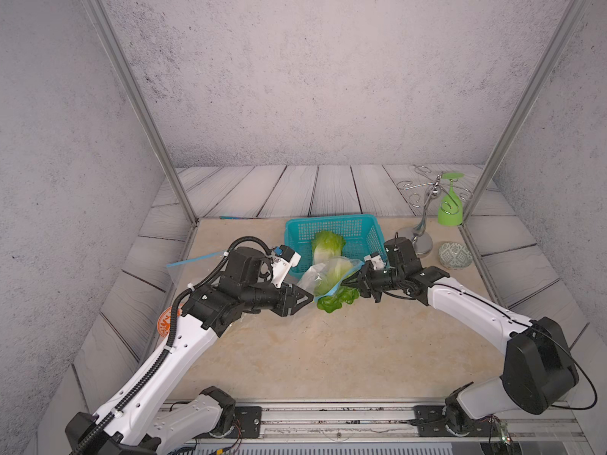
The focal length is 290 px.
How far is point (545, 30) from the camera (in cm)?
76.6
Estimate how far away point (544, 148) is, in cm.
83.8
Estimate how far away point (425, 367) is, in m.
0.842
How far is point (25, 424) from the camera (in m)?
0.543
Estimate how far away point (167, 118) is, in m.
0.936
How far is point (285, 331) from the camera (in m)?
0.916
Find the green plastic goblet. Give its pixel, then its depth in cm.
(451, 209), 86.8 cm
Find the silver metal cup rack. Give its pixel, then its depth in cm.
(428, 182), 93.2 cm
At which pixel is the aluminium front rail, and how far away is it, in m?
(302, 420), 0.760 m
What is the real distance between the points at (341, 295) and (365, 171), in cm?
54.2
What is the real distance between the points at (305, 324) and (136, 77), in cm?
90.6
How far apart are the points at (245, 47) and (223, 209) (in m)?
0.635
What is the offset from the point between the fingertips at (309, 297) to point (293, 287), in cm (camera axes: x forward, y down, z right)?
-6.7, -3.5, -3.5
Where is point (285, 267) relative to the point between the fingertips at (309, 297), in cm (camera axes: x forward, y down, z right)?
-5.9, -7.9, -5.3
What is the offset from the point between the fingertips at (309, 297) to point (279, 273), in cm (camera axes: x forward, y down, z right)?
-6.2, -6.7, -6.6
